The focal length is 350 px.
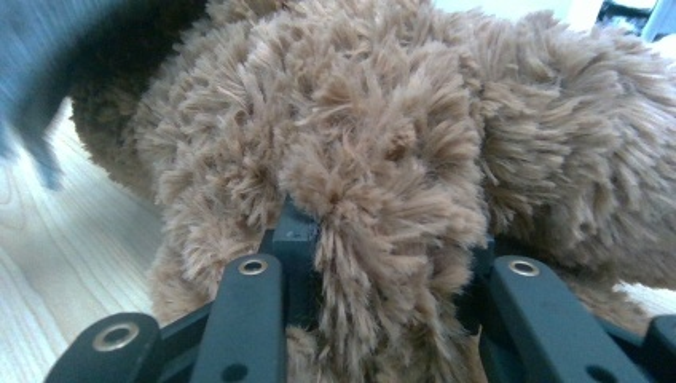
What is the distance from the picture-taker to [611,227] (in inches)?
3.44

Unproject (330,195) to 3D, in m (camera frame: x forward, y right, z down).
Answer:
(0.076, -0.001, 0.001)

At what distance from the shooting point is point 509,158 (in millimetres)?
86

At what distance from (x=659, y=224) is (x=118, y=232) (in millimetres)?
244

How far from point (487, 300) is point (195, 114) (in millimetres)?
90

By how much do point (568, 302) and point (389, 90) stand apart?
5.6 cm

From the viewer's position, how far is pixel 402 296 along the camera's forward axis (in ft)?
0.227

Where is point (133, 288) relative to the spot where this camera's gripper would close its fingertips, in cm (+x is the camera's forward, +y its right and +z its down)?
(6.3, -11.3, 4.3)

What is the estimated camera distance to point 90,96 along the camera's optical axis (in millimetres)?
163

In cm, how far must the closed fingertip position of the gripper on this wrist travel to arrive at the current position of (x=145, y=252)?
14.4

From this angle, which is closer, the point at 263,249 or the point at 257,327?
the point at 257,327

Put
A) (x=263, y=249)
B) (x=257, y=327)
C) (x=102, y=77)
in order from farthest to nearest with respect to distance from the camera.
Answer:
1. (x=102, y=77)
2. (x=263, y=249)
3. (x=257, y=327)

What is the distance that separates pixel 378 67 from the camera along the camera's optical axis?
84 mm

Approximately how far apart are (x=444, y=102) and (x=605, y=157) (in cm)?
4.2

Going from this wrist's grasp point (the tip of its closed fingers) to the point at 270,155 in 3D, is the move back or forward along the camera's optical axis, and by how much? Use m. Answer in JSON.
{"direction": "back", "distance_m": 0.026}

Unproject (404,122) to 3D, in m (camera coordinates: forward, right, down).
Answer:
(0.077, 0.015, -0.015)

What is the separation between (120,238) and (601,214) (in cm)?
22.7

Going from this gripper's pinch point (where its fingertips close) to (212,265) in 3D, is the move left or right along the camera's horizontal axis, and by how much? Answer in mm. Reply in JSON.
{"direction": "left", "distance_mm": 40}

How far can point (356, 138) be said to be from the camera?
0.078 m

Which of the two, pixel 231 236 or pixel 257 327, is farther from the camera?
pixel 231 236

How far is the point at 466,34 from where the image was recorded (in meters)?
0.088

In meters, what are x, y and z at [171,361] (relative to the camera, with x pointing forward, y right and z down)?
(0.061, -0.029, 0.030)

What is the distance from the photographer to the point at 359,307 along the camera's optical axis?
69mm

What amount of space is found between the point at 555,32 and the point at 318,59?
0.199 ft

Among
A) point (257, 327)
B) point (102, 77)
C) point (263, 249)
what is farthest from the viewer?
point (102, 77)

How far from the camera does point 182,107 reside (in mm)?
104
